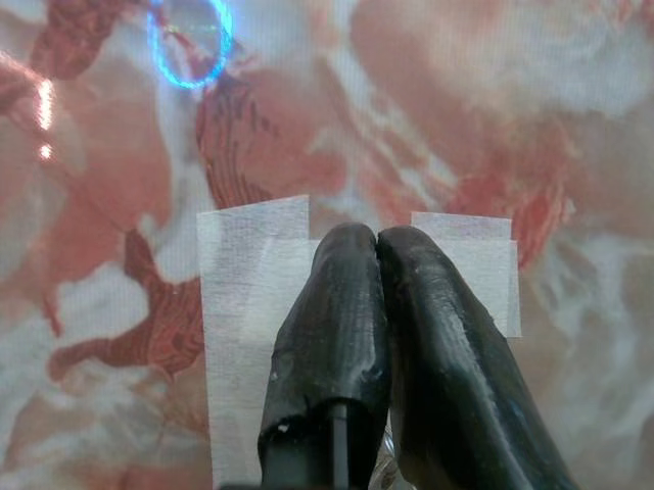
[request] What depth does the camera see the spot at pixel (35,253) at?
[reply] 12.0 centimetres
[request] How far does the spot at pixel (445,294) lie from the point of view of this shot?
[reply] 6.7 centimetres
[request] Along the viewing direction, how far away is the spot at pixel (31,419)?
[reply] 12.5 centimetres
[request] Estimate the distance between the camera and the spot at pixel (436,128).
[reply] 13.0 centimetres
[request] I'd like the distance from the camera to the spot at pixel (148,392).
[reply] 12.9 centimetres
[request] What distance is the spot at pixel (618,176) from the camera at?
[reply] 13.9 centimetres
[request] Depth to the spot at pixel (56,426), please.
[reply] 12.7 centimetres
